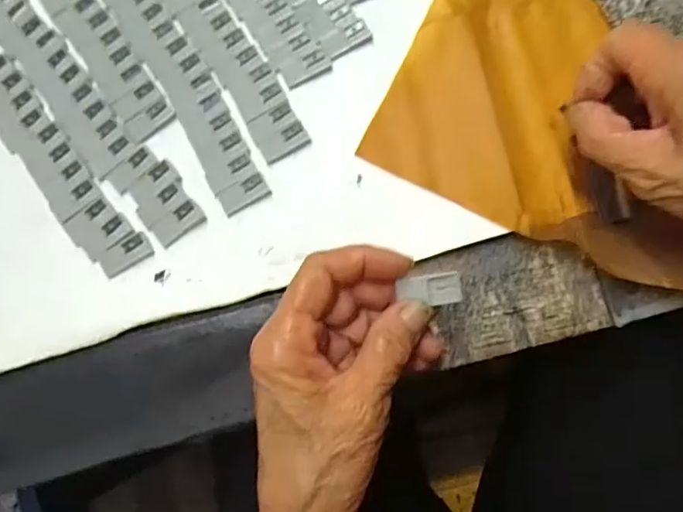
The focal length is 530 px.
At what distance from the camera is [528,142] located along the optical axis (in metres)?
0.285

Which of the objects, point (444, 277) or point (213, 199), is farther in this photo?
point (213, 199)

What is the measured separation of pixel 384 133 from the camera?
0.947 feet

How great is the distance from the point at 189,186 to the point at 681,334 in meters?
0.404

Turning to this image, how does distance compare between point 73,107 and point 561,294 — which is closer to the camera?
point 561,294

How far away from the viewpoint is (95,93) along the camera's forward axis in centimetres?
30.5

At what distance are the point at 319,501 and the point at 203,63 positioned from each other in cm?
23.8

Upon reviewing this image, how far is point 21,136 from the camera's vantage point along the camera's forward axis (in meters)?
0.302

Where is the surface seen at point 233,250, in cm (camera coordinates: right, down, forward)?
(-5.8, -0.3, 28.6)

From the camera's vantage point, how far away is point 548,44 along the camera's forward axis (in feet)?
0.984

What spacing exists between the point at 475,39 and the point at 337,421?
0.219 m

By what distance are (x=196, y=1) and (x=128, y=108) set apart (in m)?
0.075

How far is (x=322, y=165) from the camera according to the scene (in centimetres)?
28.9

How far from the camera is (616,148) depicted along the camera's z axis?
0.225m

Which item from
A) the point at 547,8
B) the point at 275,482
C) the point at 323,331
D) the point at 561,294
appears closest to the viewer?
the point at 275,482

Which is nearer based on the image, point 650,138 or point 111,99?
point 650,138

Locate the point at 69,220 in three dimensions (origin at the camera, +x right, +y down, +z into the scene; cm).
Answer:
(-14.7, -1.9, 29.2)

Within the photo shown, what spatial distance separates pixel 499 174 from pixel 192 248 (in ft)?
0.552

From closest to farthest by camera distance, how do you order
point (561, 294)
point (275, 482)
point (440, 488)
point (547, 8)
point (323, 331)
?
point (275, 482) < point (323, 331) < point (561, 294) < point (547, 8) < point (440, 488)

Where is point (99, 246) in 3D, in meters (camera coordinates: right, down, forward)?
(-0.129, -0.005, 0.288)

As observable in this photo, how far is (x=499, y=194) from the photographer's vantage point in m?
0.273

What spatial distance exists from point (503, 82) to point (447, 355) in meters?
0.153

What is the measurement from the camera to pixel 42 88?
0.307m
